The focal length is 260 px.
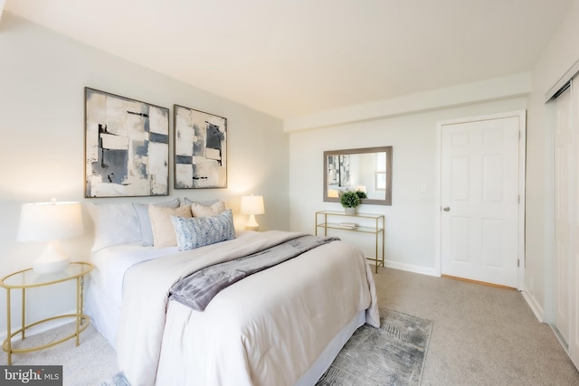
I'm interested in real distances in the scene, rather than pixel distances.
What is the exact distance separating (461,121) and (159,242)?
3.68 m

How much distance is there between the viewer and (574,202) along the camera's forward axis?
177cm

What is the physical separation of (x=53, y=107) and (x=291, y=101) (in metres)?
2.60

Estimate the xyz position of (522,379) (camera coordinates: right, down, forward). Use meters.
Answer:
(1.44, 1.16, 1.60)

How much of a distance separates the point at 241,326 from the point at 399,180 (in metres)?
3.26

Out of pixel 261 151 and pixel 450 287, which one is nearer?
pixel 450 287

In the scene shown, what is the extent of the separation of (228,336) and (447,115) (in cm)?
360

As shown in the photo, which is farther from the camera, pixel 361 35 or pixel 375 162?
pixel 375 162

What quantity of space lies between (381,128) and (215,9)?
2.80 metres

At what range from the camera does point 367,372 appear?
5.42 feet

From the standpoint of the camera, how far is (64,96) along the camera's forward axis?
7.13 feet

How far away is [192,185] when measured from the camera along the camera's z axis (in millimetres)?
3127

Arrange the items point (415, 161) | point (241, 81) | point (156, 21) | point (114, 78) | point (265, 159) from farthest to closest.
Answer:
point (265, 159), point (415, 161), point (241, 81), point (114, 78), point (156, 21)

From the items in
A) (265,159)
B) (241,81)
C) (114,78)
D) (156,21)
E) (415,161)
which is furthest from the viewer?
(265,159)

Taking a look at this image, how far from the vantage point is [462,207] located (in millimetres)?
3277

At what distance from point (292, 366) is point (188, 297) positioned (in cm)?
62

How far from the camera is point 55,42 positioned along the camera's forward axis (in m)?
2.12

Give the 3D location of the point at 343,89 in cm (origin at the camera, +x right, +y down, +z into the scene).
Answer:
(68, -130, 326)

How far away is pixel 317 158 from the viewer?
449 cm

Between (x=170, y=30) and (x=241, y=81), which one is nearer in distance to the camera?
(x=170, y=30)

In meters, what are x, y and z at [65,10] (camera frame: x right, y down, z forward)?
(-1.61, -1.32, 1.86)

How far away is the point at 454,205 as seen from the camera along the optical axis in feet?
10.9

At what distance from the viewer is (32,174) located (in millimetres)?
2025
